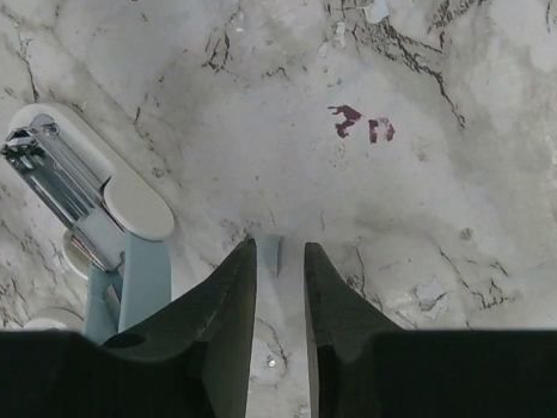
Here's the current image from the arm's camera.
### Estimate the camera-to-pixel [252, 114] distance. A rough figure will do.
That's 153 millimetres.

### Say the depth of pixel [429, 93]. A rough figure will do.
The depth is 140 millimetres.

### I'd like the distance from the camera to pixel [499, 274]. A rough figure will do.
I'd say 153 millimetres.

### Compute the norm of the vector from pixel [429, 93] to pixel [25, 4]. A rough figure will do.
Roughly 136 millimetres.

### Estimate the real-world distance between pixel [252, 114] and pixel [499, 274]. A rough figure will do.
Around 97 millimetres, point to point.

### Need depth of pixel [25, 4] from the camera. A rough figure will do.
I'd estimate 158 millimetres.

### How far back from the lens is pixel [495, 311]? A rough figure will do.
Around 157 millimetres.

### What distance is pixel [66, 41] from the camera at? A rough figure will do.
159 millimetres, roughly.

